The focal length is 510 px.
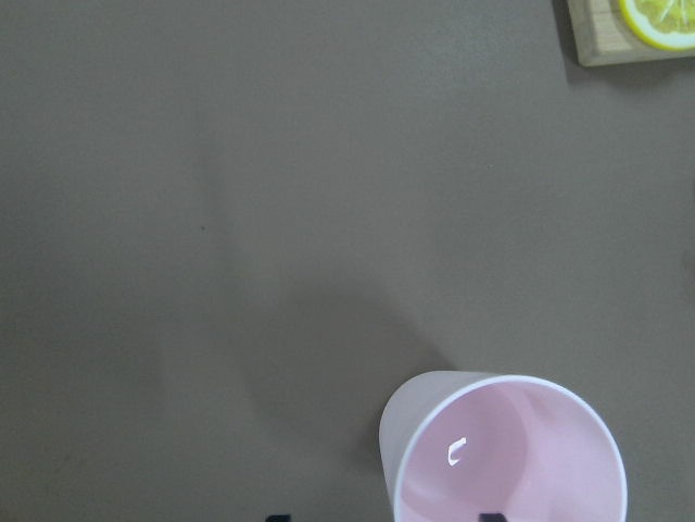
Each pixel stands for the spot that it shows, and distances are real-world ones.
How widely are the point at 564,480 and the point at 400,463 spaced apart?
0.074 meters

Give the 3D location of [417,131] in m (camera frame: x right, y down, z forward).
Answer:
(0.034, -0.065, 0.248)

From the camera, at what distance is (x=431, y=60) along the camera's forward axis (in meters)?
0.251

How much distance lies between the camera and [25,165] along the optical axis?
226 millimetres

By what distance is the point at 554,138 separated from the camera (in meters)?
0.256

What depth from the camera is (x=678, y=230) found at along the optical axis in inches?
10.28

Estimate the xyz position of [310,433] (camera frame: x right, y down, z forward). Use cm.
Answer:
(-1.8, 7.8, 23.3)

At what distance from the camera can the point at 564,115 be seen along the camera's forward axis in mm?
258

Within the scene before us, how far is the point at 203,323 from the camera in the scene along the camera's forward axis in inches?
9.09

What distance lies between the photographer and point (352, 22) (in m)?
0.248

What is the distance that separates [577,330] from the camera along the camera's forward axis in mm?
252

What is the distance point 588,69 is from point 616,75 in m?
0.016

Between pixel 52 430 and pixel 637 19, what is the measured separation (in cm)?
32.9

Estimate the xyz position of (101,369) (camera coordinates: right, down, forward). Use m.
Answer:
(-0.110, 0.047, 0.225)

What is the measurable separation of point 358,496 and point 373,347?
69 mm

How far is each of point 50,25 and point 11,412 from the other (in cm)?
17.5

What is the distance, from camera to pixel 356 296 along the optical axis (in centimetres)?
24.0

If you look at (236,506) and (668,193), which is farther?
(668,193)

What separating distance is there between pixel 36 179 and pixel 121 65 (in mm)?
65

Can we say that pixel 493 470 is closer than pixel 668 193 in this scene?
Yes

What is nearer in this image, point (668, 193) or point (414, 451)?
point (414, 451)
